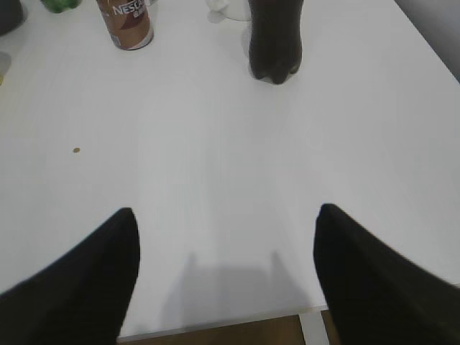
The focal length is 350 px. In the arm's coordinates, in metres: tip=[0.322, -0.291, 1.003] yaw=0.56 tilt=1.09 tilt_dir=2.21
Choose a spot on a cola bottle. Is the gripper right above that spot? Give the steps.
Cola bottle: pixel (275, 40)
Spot straight below the gripper: (259, 331)
Offset right in the image ≈ 0.036 m
Offset up in the image ≈ 0.236 m
Image right, in the arm's axes = (cos(yaw), sin(yaw)) = (cos(0.56), sin(0.56)) = (0.847, 0.531)
Image up, in the arm's axes = (-sin(yaw), cos(yaw)) = (-0.531, 0.847)
Move = offset right · image right + offset up · image up = 0.036 · (0.847, 0.531) + 0.236 · (-0.531, 0.847) = (-0.095, 0.219) m
Goal = tip + move = (0.322, -0.291) + (-0.095, 0.219) = (0.227, -0.072) m
Distance to move = √((-0.095)² + 0.219²) = 0.239 m
Lined up (within 0.02 m)? 0.239 ≥ 0.02, so no
